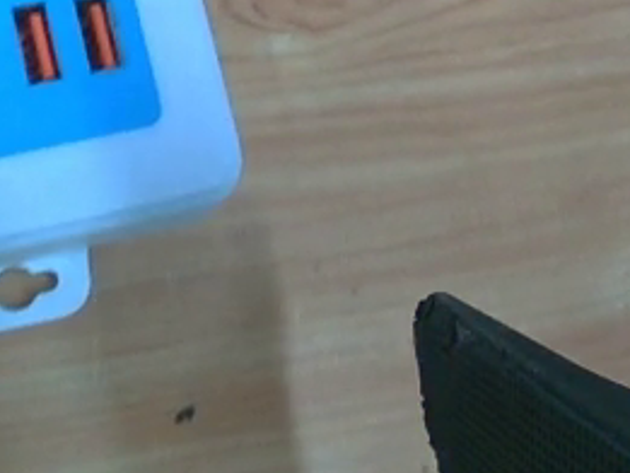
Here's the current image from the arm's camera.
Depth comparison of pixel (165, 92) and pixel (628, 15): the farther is pixel (628, 15).
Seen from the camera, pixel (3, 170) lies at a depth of 15.4 centimeters.
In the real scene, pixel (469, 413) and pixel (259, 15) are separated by 9.6 centimeters, point to point.
